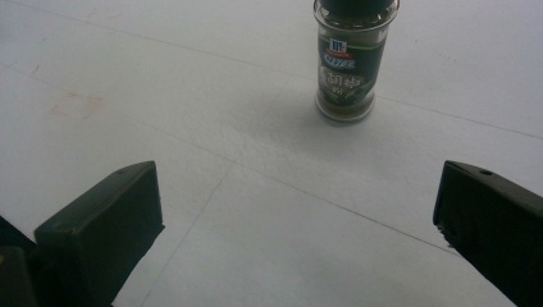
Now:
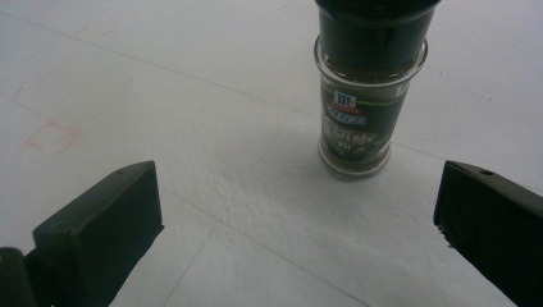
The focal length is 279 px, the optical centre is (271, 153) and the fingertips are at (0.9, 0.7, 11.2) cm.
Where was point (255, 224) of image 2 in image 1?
[264, 163]
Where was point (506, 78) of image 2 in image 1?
[468, 44]
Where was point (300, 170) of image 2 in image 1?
[300, 120]
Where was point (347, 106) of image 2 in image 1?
[339, 51]
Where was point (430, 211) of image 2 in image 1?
[408, 146]
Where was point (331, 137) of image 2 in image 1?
[326, 84]
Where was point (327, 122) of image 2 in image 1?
[323, 71]
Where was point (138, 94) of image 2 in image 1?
[152, 67]
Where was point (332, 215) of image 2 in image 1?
[328, 152]
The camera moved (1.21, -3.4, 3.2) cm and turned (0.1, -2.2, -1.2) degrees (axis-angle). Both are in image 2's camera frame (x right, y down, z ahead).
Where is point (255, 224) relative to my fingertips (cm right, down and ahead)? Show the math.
Match in image 1: (264, 163)
Lens distortion: small
Corrected for the turn = (264, 163) rotated by (-0.1, 2.2, 1.2) degrees = (275, 163)
Shift in y = 163 − 224 = -61 px
Pixels from centre = 163 − 153 = 10 px
Depth = (focal length × move down − pixels from centre × move ahead) / shift = (279 × (-3.4) − 10 × 3.2) / (-61) = (-948.6 − 32) / (-61) = -980.6 / (-61) = 16.1 cm
Right of the camera = (x − centre x) × depth / focal length = (255 − 271) × 16.1 / 279 = -0.9 cm
Down from the camera = (y − centre y) × depth / focal length = (224 − 153) × 16.1 / 279 = 4.1 cm
From the fingertips = (right, down, depth) − fingertips = (-0.9, 4.1, 16.1) − (0.9, 0.7, 11.2) = (-1.8, 3.4, 4.9) cm
Would the fingertips close on that exact spot? no
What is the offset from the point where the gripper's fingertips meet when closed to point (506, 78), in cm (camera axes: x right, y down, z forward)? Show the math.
Match in image 1: (468, 44)
Lens distortion: small
Corrected for the turn = (468, 44) rotated by (-0.1, 2.2, 1.2) degrees = (487, 46)
Shift in y = 46 − 78 = -32 px
Pixels from centre = 46 − 153 = -107 px
Depth = (focal length × move down − pixels from centre × move ahead) / shift = (279 × (-3.4) − (-107) × 3.2) / (-32) = (-948.6 − (-342.4)) / (-32) = -606.2 / (-32) = 18.9 cm
Right of the camera ≈ 16.1 cm
Down from the camera ≈ -5.1 cm
From the fingertips = (right, down, depth) − fingertips = (16.1, -5.1, 18.9) − (0.9, 0.7, 11.2) = (15.2, -5.8, 7.7) cm
Would the fingertips close on that exact spot? no
